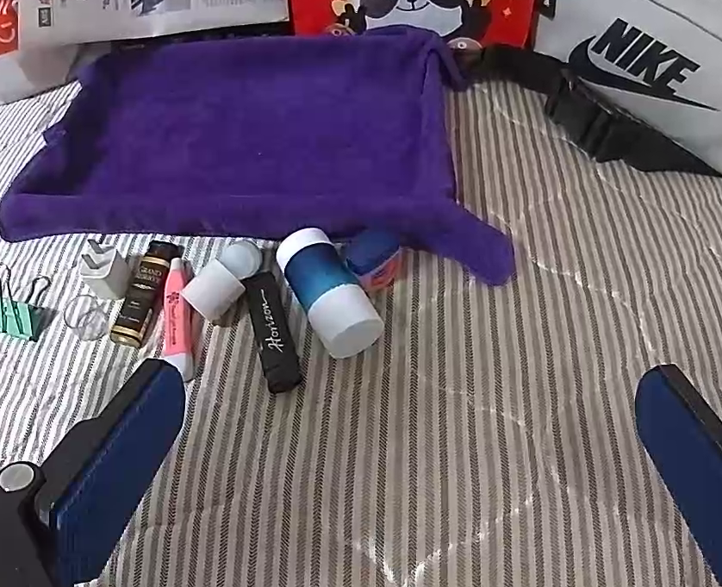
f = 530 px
Q: Depth estimate for the black tube located at 273,332, please. Tell me briefly.
A: Roughly 31.1cm from the viewpoint.
Q: Report the point-to-point distance between the blue-and-white bottle located at 327,291 and the spot at pixel 500,224. Tell me briefly.
A: Estimated: 13.9cm.
Q: In this picture, how far from the camera is the blue-and-white bottle located at 327,291? Tell me briefly.
A: Maybe 29.5cm.
Q: What distance separates the spot at pixel 172,234 from the camera? Answer in a sentence.
A: I'd estimate 36.1cm.
